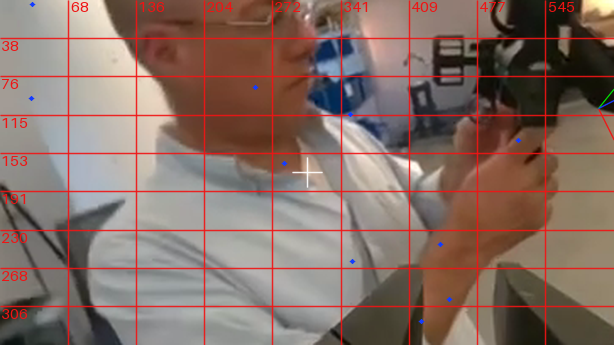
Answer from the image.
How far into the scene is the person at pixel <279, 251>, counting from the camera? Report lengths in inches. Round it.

19in.

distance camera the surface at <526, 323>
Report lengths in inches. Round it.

3in.

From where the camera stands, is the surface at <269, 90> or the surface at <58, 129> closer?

The surface at <269, 90>.

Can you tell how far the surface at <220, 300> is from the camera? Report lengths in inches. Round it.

18in.

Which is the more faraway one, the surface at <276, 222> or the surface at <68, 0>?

The surface at <68, 0>.

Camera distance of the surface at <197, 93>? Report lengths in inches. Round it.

20in.

